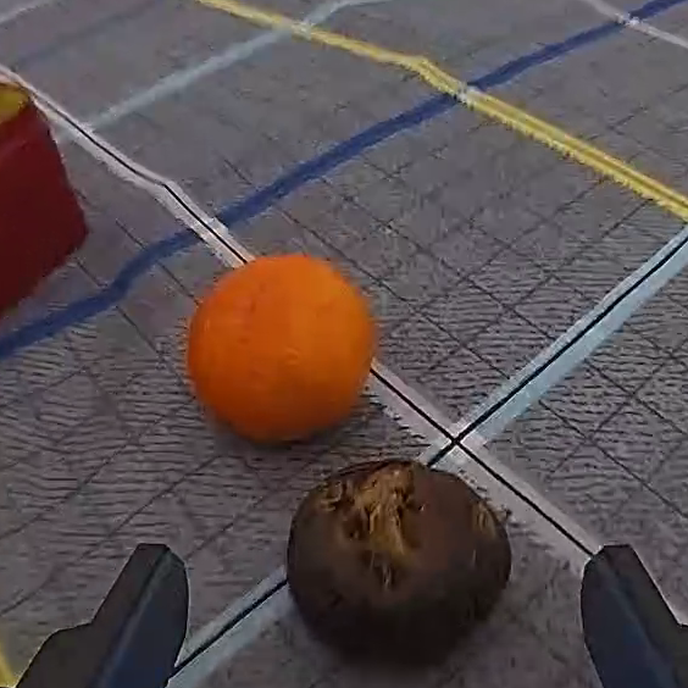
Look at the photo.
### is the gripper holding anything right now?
no, its jaws are open and it doesn't seem to be holding anything.

### I'm curious how wide the orange at pixel [281, 348] is.
4.1 cm

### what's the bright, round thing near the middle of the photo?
an orange

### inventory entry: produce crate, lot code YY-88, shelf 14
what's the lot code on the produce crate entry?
YY-88

### farther from camera: the dark brown fruit at pixel [397, 558] or the orange at pixel [281, 348]?
The orange

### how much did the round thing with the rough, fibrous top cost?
i can't tell its price from a photo.

